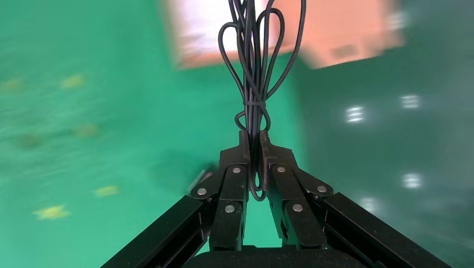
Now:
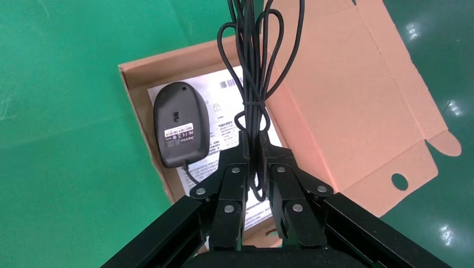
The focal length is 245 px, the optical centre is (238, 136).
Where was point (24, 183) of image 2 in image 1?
out of view
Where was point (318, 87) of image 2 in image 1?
out of view
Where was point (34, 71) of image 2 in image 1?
out of view
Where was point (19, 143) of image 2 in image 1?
out of view
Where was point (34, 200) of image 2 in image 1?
out of view
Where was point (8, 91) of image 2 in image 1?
out of view
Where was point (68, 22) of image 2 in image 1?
out of view
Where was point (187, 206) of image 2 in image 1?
on the gripper
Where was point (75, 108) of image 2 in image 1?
out of view
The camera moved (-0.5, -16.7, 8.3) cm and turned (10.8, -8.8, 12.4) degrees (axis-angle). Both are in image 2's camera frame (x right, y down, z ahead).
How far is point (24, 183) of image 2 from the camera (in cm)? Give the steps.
In image 1: out of view, so can't triangulate
Estimated depth: about 24.4 cm
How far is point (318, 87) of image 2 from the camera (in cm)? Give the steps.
In image 1: out of view, so can't triangulate
Estimated depth: about 31.4 cm
